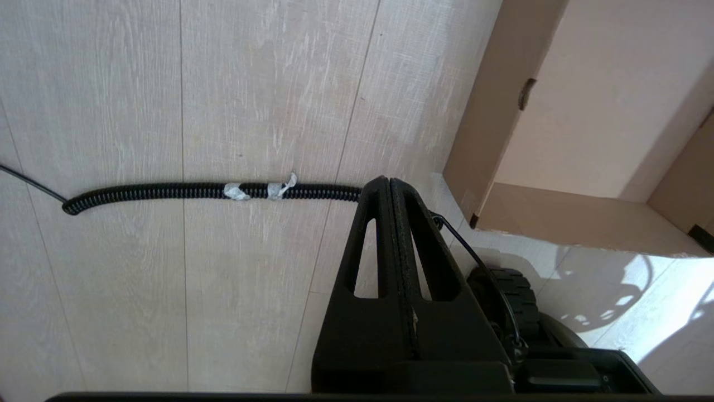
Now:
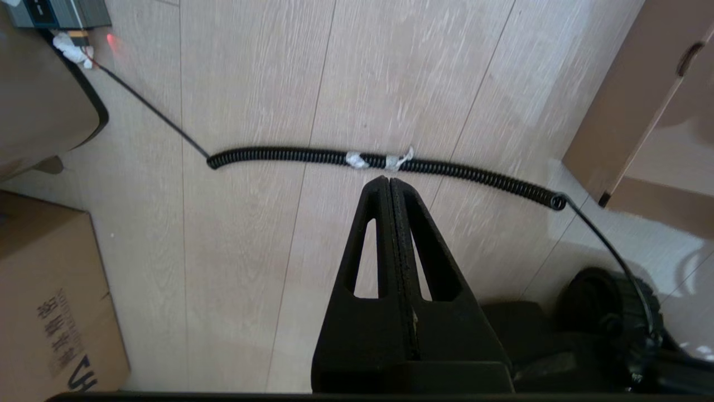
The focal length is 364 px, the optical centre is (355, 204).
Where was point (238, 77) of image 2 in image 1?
[81, 112]
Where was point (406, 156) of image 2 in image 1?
[289, 183]
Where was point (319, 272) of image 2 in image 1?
[221, 302]
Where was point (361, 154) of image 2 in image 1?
[241, 185]
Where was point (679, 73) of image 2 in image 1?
[520, 107]
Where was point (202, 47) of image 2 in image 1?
[25, 79]
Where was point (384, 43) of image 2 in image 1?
[244, 69]
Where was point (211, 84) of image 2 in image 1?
[48, 121]
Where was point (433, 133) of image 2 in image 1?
[314, 157]
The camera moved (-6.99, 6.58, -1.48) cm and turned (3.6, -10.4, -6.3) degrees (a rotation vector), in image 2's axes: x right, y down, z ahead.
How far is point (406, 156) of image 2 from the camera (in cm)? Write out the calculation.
Match in image 1: (289, 183)
Lens distortion: small
With the camera's turn undone = (289, 183) rotated by (-3.6, 10.4, 6.3) degrees = (357, 203)
Parallax in x = 357 − 406 = -49 px
Pixels from centre = 357 − 355 = 2 px
Depth = (focal length × move right − pixels from centre × move ahead) / parallax = (364 × (-6.99) − 2 × (-1.48)) / (-49) = (-2544.36 − (-2.96)) / (-49) = -2541.4 / (-49) = 51.9 cm
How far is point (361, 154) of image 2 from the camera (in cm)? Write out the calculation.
Match in image 1: (241, 185)
Lens distortion: small
With the camera's turn undone = (241, 185) rotated by (-3.6, 10.4, 6.3) degrees = (312, 200)
Parallax in x = 312 − 361 = -49 px
Pixels from centre = 312 − 355 = -43 px
Depth = (focal length × move right − pixels from centre × move ahead) / parallax = (364 × (-6.99) − (-43) × (-1.48)) / (-49) = (-2544.36 − 63.64) / (-49) = -2608 / (-49) = 53.2 cm
